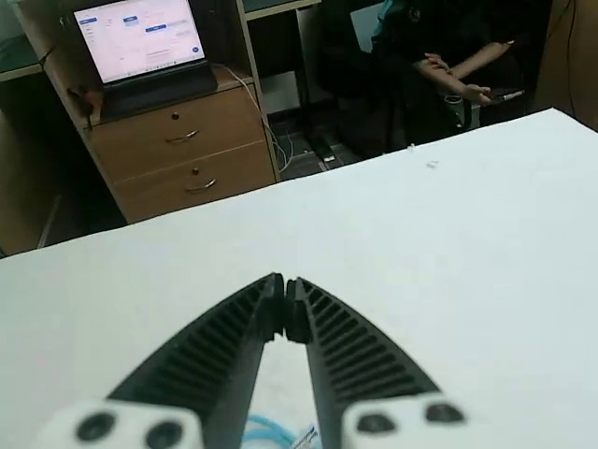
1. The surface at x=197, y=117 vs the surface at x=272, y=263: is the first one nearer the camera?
no
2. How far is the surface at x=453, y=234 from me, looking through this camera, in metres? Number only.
0.532
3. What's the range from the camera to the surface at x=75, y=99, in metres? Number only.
1.431
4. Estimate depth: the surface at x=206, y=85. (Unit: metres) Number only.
1.504
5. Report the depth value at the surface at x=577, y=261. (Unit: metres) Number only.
0.468
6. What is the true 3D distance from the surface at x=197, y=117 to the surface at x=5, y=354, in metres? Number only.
1.183
